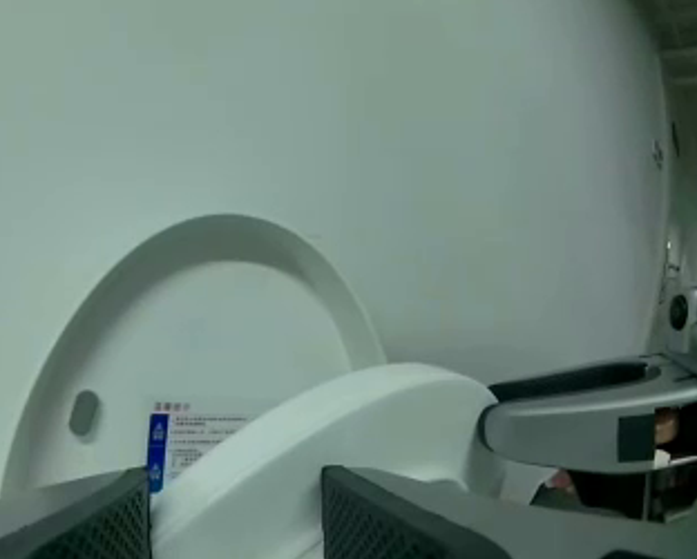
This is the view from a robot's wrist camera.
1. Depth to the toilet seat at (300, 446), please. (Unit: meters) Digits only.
0.095
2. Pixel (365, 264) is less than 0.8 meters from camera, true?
yes
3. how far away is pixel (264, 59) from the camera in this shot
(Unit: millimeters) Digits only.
367
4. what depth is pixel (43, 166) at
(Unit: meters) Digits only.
0.237
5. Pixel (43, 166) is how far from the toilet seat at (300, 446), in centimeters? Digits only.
35.8
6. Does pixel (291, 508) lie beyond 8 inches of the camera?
no
